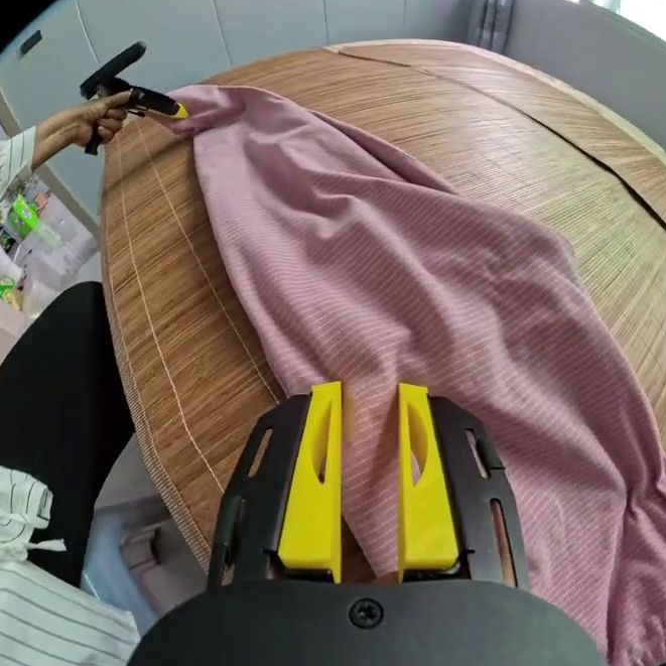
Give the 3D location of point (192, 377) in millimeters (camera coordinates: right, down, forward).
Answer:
(-147, 40, 276)

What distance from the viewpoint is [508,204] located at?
1.142 feet

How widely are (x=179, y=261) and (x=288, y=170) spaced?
183 mm

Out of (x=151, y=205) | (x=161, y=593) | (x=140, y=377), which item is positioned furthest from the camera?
(x=161, y=593)

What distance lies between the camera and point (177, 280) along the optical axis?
340mm

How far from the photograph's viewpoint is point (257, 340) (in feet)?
0.921

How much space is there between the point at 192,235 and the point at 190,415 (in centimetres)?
25.5

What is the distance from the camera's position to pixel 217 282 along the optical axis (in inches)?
12.79

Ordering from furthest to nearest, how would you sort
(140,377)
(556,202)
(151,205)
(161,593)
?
1. (161,593)
2. (151,205)
3. (556,202)
4. (140,377)

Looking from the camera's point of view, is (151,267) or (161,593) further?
(161,593)

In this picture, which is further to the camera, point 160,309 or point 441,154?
point 441,154

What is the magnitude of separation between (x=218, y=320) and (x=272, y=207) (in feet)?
0.518

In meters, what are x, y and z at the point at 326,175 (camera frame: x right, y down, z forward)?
(-0.012, -0.189, 0.320)

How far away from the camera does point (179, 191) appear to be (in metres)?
0.441

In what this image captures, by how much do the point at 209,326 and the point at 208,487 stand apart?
0.541 ft

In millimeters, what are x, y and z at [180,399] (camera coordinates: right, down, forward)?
(-160, 61, 267)

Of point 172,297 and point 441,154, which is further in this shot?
point 441,154

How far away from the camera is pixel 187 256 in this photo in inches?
14.06

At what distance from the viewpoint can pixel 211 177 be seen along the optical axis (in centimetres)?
39.2

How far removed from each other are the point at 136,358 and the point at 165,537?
44.02 inches

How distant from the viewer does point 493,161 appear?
0.403 m

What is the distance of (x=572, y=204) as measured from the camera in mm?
354
